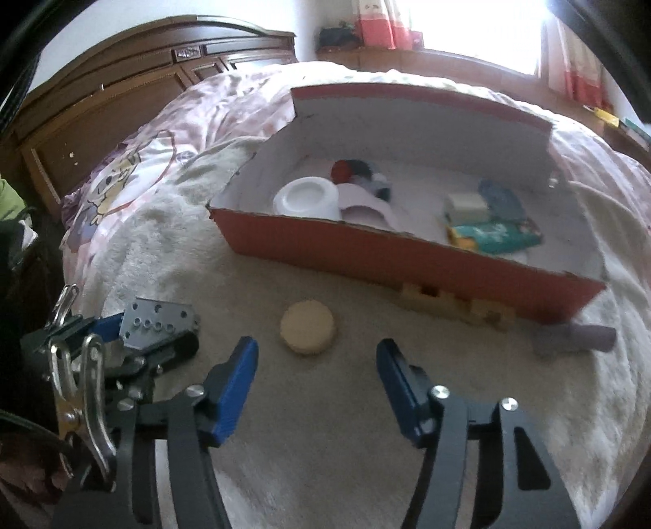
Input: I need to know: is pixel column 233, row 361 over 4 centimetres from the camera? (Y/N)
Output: Y
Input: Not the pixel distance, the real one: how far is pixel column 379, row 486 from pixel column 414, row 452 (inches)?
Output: 1.0 inches
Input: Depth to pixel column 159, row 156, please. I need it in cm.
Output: 38.3 centimetres
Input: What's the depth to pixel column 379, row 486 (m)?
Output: 0.088 metres
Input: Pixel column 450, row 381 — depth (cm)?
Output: 11.2 centimetres
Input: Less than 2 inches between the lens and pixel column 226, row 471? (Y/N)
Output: N
